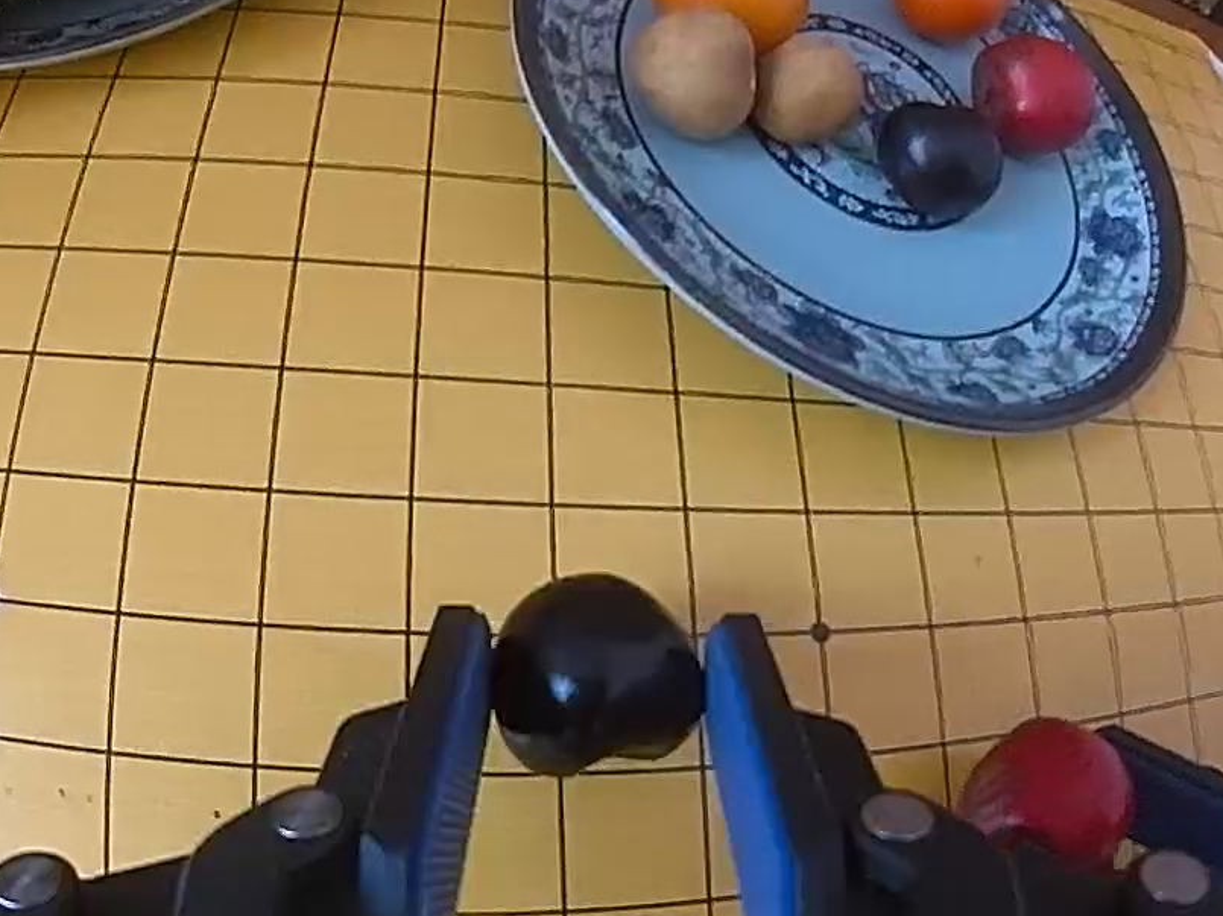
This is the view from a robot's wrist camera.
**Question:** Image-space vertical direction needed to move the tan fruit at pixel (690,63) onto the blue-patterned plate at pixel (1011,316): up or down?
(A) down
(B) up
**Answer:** A

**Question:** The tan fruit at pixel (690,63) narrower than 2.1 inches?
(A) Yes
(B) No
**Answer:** A

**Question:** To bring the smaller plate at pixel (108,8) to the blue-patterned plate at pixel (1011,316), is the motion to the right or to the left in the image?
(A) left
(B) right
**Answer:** B

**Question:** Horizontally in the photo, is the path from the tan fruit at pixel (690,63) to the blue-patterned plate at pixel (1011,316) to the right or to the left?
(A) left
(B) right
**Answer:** B

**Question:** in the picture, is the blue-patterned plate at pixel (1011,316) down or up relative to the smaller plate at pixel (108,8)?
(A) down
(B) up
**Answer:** A

